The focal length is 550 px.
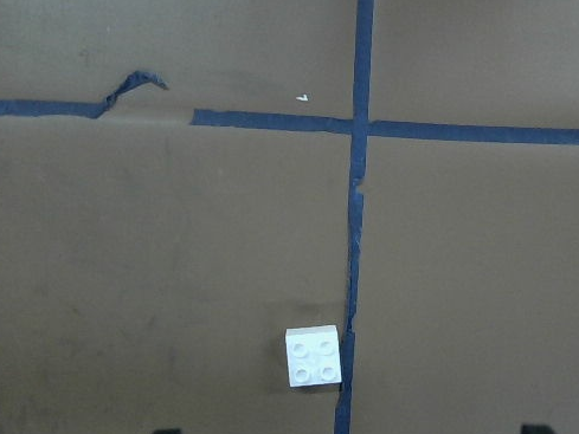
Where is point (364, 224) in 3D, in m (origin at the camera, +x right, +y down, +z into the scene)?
(0.047, 0.005, 0.348)

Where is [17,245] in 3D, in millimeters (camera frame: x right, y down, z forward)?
(-169, 18, 348)

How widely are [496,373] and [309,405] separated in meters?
0.12

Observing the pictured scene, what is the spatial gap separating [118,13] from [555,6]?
27.1cm

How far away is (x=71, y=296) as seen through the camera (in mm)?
348

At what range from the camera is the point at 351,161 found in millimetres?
347

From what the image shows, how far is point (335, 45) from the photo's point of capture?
0.35 metres

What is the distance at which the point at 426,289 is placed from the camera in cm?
34.9

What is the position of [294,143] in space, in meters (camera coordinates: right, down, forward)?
(0.003, -0.046, 0.347)

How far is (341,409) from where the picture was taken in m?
0.35

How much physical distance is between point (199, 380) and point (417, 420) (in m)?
0.14

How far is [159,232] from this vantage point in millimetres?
348

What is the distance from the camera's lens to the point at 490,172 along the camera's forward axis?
348 mm

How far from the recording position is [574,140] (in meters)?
0.35

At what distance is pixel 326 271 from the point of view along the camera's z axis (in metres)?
0.35

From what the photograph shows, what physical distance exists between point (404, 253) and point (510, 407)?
12.4 cm

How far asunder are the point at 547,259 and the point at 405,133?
0.12 m

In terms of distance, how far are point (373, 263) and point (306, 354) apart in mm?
72
